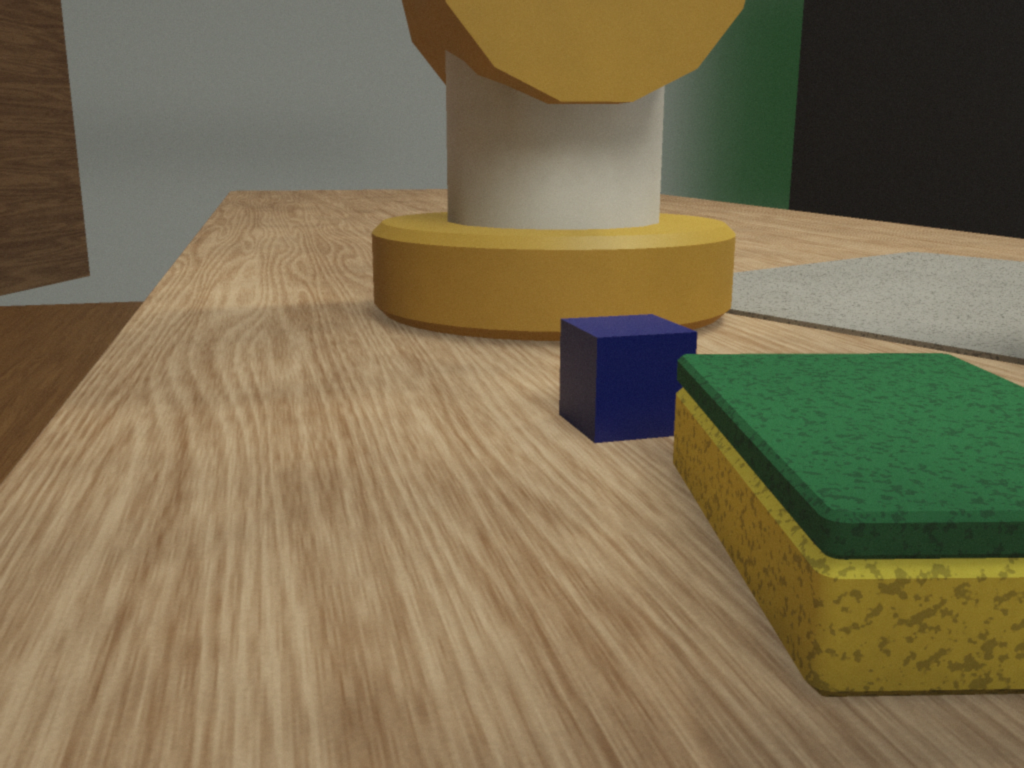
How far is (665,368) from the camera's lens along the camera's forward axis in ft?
0.71

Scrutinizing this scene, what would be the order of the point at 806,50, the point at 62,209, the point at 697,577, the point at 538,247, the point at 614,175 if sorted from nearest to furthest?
the point at 697,577 < the point at 538,247 < the point at 614,175 < the point at 806,50 < the point at 62,209

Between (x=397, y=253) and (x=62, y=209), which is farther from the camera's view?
(x=62, y=209)

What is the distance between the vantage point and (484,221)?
1.126ft

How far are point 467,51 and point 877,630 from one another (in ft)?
0.84

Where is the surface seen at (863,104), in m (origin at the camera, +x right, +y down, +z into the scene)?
(0.530, -0.422, 1.424)

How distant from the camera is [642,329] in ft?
0.72

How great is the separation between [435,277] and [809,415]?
0.19 m

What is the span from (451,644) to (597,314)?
0.20 meters

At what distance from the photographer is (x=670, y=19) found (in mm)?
306

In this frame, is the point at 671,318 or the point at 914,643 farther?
the point at 671,318

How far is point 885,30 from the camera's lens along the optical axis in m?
1.36

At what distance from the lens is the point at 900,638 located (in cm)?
11.2

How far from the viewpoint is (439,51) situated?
0.36 m

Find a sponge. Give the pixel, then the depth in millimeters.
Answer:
[867, 511], 109 millimeters

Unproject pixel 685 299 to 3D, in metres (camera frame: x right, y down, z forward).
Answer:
(0.060, -0.029, 0.326)

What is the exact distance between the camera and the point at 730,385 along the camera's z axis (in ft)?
0.55

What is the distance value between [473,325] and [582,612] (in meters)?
0.19
